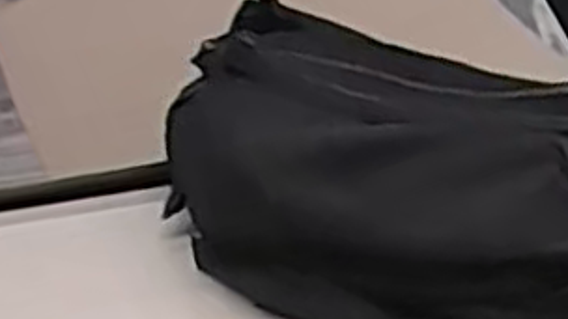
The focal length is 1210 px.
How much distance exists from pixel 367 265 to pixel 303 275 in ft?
0.099

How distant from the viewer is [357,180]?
21.96 inches

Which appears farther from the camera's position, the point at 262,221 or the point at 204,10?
the point at 204,10

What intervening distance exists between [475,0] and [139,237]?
40.0cm

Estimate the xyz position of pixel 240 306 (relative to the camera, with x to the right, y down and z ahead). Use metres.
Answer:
(-0.020, 0.068, 0.559)

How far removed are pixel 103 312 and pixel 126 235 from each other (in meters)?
0.060

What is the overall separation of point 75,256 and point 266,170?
0.103 m

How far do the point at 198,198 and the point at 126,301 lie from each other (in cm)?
6.9

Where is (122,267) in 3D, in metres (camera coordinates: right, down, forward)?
(-0.077, 0.051, 0.581)

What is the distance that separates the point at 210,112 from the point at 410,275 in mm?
150

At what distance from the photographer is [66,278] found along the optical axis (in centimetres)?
57.5

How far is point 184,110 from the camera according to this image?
2.072 feet

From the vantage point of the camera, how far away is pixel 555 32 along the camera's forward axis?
3.099 ft

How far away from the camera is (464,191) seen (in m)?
0.543

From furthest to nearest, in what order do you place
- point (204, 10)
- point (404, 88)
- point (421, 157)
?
point (204, 10) → point (404, 88) → point (421, 157)

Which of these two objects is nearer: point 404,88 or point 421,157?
point 421,157

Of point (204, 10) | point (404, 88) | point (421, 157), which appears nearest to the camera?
point (421, 157)

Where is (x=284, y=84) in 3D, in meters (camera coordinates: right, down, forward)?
(0.001, -0.037, 0.605)

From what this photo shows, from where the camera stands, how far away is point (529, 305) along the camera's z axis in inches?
20.02

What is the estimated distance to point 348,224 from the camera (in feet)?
1.800

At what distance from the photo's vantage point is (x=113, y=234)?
615 millimetres

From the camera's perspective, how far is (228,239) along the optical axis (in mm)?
572
